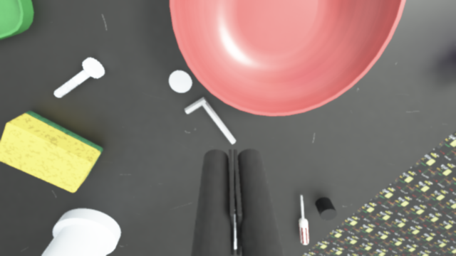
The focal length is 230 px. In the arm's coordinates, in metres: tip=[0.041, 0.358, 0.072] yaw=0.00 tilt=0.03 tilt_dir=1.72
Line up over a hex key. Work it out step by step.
Hex key: pixel (213, 116)
Spot straight below the gripper: (229, 78)
Gap right in the picture ≈ -0.018 m
Gap up in the picture ≈ -0.049 m
Picture right, in the arm's axes = (cos(yaw), sin(yaw)) = (cos(0.00), sin(0.00)) = (1.000, 0.000)
Picture up, in the arm's axes = (-sin(yaw), cos(yaw)) = (0.000, 1.000)
Move = gap right * picture right + gap up * picture up = -0.018 * (1.000, 0.000) + (-0.049) * (0.000, 1.000) = (-0.018, -0.049) m
Target = tip + move = (0.041, 0.358) + (-0.018, -0.049) = (0.023, 0.309) m
Distance to move = sqrt((-0.018)^2 + (-0.049)^2) = 0.052 m
Already lined up (within 0.02 m)? 0.052 >= 0.02, so no
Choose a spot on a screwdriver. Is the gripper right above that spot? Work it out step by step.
Screwdriver: pixel (303, 225)
Spot straight below the gripper: (229, 78)
Gap right in the picture ≈ 0.107 m
Gap up in the picture ≈ -0.228 m
Picture right, in the arm's axes = (cos(yaw), sin(yaw)) = (cos(0.00), sin(0.00)) = (1.000, 0.000)
Picture up, in the arm's axes = (-sin(yaw), cos(yaw)) = (0.000, 1.000)
Move = gap right * picture right + gap up * picture up = 0.107 * (1.000, 0.000) + (-0.228) * (0.000, 1.000) = (0.107, -0.228) m
Target = tip + move = (0.041, 0.358) + (0.107, -0.228) = (0.148, 0.130) m
Distance to move = sqrt(0.107^2 + (-0.228)^2) = 0.252 m
Lined up (within 0.02 m)? 0.252 >= 0.02, so no
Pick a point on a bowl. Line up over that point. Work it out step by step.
Bowl: pixel (282, 48)
Spot straight below the gripper: (229, 78)
Gap right in the picture ≈ 0.053 m
Gap up in the picture ≈ 0.023 m
Picture right, in the arm's axes = (cos(yaw), sin(yaw)) = (cos(0.00), sin(0.00)) = (1.000, 0.000)
Picture up, in the arm's axes = (-sin(yaw), cos(yaw)) = (0.000, 1.000)
Move = gap right * picture right + gap up * picture up = 0.053 * (1.000, 0.000) + 0.023 * (0.000, 1.000) = (0.053, 0.023) m
Target = tip + move = (0.041, 0.358) + (0.053, 0.023) = (0.094, 0.381) m
Distance to move = sqrt(0.053^2 + 0.023^2) = 0.058 m
Already lined up (within 0.02 m)? 0.058 >= 0.02, so no
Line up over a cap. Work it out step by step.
Cap: pixel (325, 208)
Spot straight below the gripper: (229, 78)
Gap right in the picture ≈ 0.129 m
Gap up in the picture ≈ -0.183 m
Picture right, in the arm's axes = (cos(yaw), sin(yaw)) = (cos(0.00), sin(0.00)) = (1.000, 0.000)
Picture up, in the arm's axes = (-sin(yaw), cos(yaw)) = (0.000, 1.000)
Move = gap right * picture right + gap up * picture up = 0.129 * (1.000, 0.000) + (-0.183) * (0.000, 1.000) = (0.129, -0.183) m
Target = tip + move = (0.041, 0.358) + (0.129, -0.183) = (0.170, 0.175) m
Distance to move = sqrt(0.129^2 + (-0.183)^2) = 0.224 m
Already lined up (within 0.02 m)? 0.224 >= 0.02, so no
